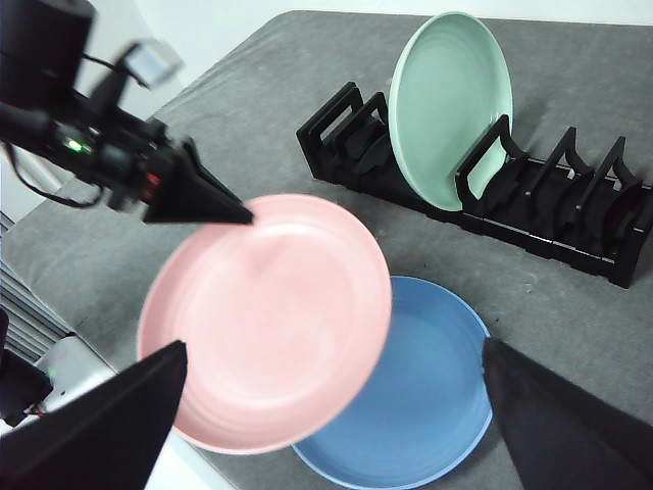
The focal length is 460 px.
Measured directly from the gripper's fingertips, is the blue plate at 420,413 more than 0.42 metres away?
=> No
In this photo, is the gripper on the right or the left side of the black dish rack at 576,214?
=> left
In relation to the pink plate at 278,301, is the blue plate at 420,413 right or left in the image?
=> right
